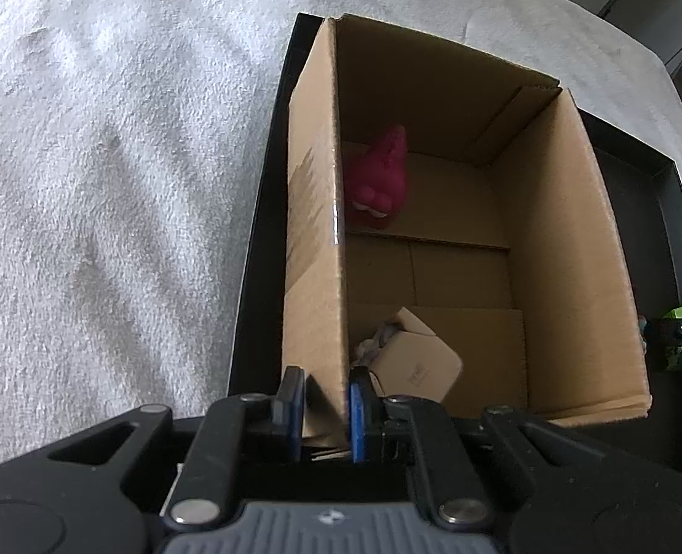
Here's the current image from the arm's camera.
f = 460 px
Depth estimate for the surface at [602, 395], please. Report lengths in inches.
7.9
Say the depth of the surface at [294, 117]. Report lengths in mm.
228
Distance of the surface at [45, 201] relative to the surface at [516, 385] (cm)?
30.5
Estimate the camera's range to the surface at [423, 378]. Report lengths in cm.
19.8
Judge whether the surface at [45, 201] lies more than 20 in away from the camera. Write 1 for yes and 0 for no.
0
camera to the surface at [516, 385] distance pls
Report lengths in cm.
25.9
